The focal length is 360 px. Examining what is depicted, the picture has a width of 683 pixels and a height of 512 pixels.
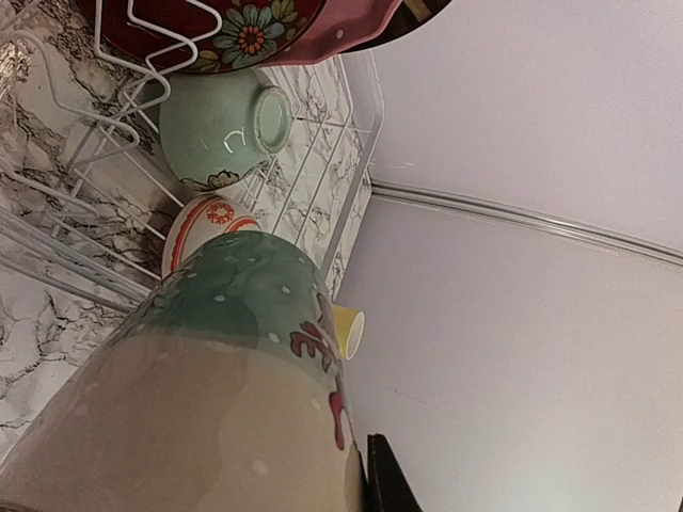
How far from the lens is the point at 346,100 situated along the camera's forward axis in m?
0.58

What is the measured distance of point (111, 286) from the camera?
0.23 meters

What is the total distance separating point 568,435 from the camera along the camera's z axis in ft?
1.97

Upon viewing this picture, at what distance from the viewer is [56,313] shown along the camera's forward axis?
18.9 cm

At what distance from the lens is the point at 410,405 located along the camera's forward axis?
69.6cm

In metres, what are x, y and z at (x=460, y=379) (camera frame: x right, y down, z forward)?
(0.231, 0.240, 0.694)

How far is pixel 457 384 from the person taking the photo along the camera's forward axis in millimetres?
693

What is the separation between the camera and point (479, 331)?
0.72 meters

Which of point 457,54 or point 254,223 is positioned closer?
point 254,223

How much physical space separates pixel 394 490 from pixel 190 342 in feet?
0.17

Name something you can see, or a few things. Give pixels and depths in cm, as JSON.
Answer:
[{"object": "yellow mug", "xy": [349, 329], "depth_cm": 53.4}, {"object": "pale green bowl", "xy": [219, 128], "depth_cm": 22.8}, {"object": "flowered plate", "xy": [251, 33], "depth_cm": 19.2}]

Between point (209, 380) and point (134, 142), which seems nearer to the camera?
point (209, 380)

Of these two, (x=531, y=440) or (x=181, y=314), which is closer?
(x=181, y=314)

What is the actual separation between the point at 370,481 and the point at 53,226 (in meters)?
0.23

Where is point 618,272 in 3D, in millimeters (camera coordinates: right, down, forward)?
(637, 22, 687)

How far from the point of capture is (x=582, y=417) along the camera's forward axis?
0.60 m

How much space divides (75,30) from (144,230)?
6.43 inches

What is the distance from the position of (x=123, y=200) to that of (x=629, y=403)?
3.050ft
